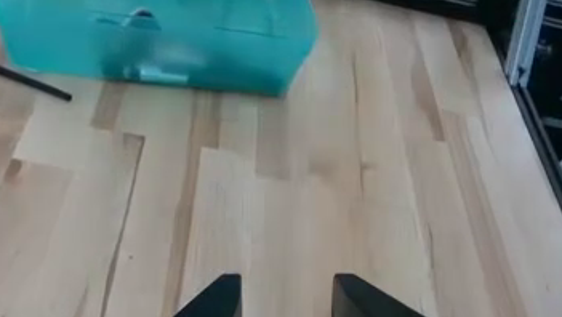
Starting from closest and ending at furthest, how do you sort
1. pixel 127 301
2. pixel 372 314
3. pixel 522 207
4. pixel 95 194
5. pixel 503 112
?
pixel 372 314
pixel 127 301
pixel 95 194
pixel 522 207
pixel 503 112

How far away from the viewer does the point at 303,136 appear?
44.5 centimetres

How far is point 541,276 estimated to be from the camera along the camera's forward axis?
1.345ft

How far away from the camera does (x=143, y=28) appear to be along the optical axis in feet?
1.30

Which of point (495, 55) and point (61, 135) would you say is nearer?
point (61, 135)

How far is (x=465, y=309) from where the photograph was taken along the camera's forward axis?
369 mm

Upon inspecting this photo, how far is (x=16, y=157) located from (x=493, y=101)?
17.94 inches

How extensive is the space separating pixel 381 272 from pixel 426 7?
0.39 meters

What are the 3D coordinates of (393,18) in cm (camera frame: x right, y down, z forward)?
(12.5, -15.8, 61.4)

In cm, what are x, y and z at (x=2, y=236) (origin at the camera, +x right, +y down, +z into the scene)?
(-17.6, 4.9, 31.2)

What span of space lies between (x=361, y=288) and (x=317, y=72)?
42.7 centimetres

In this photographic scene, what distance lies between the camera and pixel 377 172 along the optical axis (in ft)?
1.44

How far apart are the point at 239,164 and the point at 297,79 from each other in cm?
12.7

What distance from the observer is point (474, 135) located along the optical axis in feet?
1.67

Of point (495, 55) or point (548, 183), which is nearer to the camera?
point (548, 183)

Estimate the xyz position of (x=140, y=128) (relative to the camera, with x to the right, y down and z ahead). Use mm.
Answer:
(-111, -23, 403)

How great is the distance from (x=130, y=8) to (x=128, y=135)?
0.548ft

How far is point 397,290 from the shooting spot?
366mm

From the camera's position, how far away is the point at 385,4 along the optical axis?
0.63 m

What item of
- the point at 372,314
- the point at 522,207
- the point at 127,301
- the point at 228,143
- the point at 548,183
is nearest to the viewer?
the point at 372,314

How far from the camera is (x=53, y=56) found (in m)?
0.40

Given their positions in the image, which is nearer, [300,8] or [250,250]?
[250,250]

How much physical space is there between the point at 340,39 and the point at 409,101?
0.335 ft
